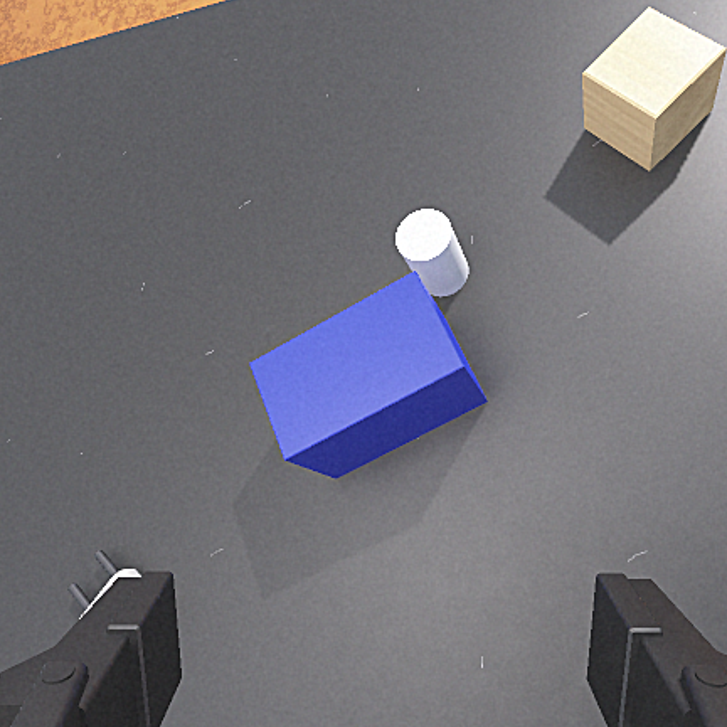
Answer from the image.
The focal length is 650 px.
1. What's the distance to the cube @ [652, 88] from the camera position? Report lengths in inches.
9.5 in
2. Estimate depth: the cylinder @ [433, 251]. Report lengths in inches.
9.9 in
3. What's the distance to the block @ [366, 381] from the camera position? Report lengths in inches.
9.0 in
